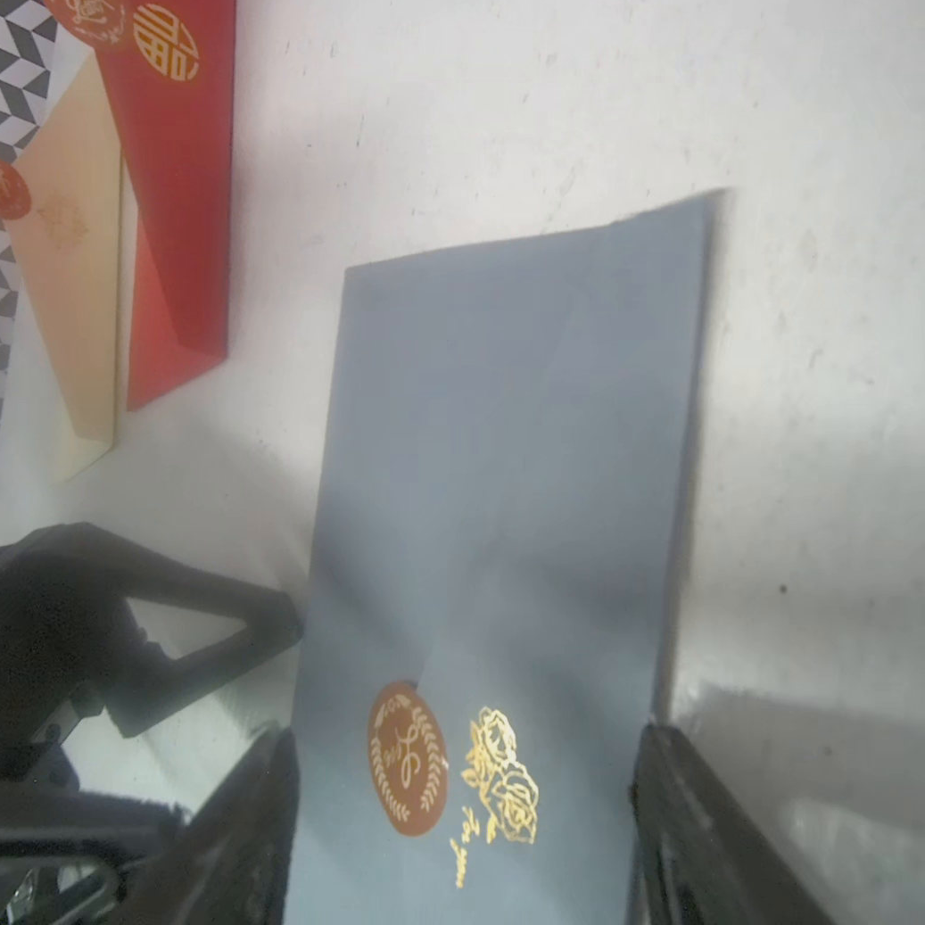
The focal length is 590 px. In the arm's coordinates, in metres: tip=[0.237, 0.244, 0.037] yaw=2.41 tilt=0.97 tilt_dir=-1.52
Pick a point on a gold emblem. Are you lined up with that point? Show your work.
Gold emblem: at (167, 42)
Spot straight below the gripper: (535, 718)
Offset right in the picture ≈ -0.134 m
Offset up in the picture ≈ 0.193 m
Picture right, in the arm's axes = (cos(yaw), sin(yaw)) = (cos(2.41), sin(2.41)) = (-0.744, 0.668)
Picture up, in the arm's axes = (-sin(yaw), cos(yaw)) = (-0.668, -0.744)
Move = offset right × picture right + offset up × picture up = -0.134 × (-0.744, 0.668) + 0.193 × (-0.668, -0.744) = (-0.029, -0.233) m
Target = tip + move = (0.237, 0.244) + (-0.029, -0.233) = (0.208, 0.011) m
Distance to move = √((-0.029)² + (-0.233)²) = 0.235 m
Lined up (within 0.02 m)? 0.235 ≥ 0.02, so no
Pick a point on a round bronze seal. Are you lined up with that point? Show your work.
Round bronze seal: at (404, 737)
Spot straight below the gripper: (535, 718)
Offset right in the picture ≈ -0.037 m
Offset up in the picture ≈ -0.011 m
Picture right, in the arm's axes = (cos(yaw), sin(yaw)) = (cos(2.41), sin(2.41)) = (-0.744, 0.668)
Picture up, in the arm's axes = (-sin(yaw), cos(yaw)) = (-0.668, -0.744)
Move = offset right × picture right + offset up × picture up = -0.037 × (-0.744, 0.668) + (-0.011) × (-0.668, -0.744) = (0.035, -0.017) m
Target = tip + move = (0.237, 0.244) + (0.035, -0.017) = (0.272, 0.227) m
Distance to move = √(0.035² + (-0.017)²) = 0.039 m
Lined up (within 0.02 m)? 0.039 ≥ 0.02, so no
